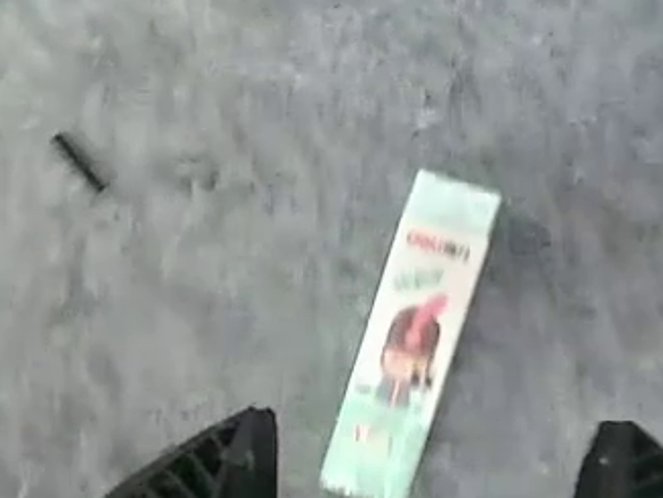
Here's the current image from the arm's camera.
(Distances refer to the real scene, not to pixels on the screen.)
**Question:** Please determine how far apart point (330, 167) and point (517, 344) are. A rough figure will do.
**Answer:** about 5 centimetres

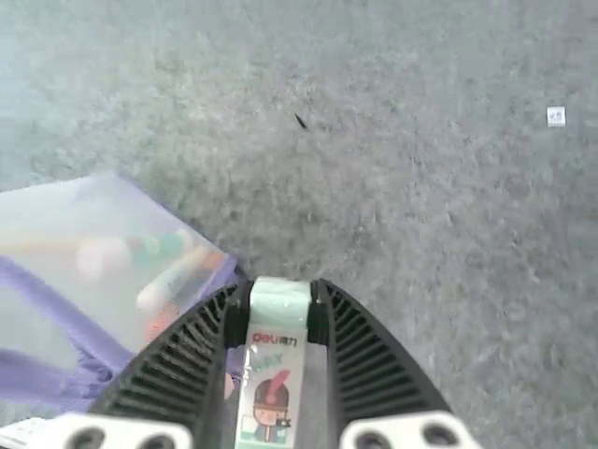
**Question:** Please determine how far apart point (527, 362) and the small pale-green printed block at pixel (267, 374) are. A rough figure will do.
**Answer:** about 24 centimetres

